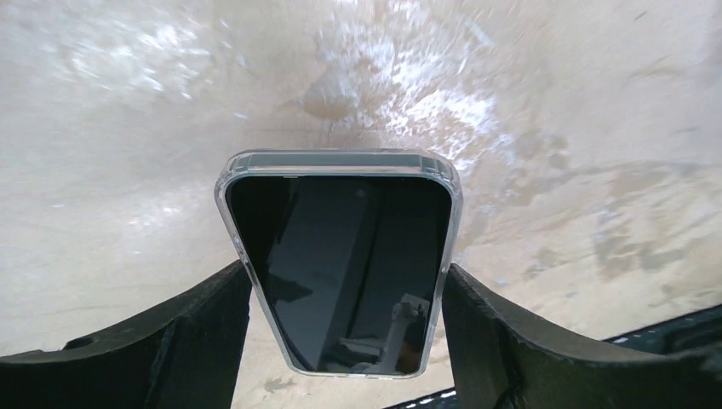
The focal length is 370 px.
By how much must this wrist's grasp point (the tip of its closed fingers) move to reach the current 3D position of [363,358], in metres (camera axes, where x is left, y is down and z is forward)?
(-0.007, 0.046, 0.022)

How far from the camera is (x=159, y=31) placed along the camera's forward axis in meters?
0.15

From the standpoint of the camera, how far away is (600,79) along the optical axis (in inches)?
7.91

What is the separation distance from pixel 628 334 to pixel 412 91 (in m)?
0.31

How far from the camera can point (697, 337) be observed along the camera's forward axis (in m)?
0.33

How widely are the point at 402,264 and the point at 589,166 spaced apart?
0.552 feet

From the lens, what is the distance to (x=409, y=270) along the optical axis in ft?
0.43

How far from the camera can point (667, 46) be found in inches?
7.80

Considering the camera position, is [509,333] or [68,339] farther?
[68,339]

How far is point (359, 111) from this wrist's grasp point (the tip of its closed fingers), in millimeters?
83

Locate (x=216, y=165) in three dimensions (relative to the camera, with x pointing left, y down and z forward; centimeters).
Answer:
(7.7, -2.2, 18.7)

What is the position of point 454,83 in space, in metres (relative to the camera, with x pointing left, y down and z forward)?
(-0.045, -0.064, 0.188)

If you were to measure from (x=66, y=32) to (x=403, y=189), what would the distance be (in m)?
0.16

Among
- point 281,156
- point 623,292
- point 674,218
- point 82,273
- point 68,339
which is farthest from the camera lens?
point 623,292

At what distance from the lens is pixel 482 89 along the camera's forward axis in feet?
0.63

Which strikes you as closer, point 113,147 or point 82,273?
point 113,147

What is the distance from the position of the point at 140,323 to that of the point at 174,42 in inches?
4.99

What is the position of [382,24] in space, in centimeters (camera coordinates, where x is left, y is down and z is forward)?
(-0.7, -8.5, 16.8)

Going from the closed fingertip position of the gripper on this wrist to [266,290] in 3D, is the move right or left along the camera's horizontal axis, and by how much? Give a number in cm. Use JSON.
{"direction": "left", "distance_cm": 3.1}

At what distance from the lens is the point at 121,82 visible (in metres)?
0.16

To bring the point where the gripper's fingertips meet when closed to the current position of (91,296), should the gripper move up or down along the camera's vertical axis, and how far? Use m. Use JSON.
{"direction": "down", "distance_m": 0.027}

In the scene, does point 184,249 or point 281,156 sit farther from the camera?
point 184,249

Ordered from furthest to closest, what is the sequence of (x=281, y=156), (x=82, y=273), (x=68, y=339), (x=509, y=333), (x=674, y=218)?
(x=674, y=218) > (x=68, y=339) > (x=82, y=273) > (x=281, y=156) > (x=509, y=333)

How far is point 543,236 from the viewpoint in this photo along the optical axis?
25.0 cm

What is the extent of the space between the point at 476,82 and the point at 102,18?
17.1cm

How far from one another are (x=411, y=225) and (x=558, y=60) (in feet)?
0.47

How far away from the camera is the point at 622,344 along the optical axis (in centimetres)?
32.8
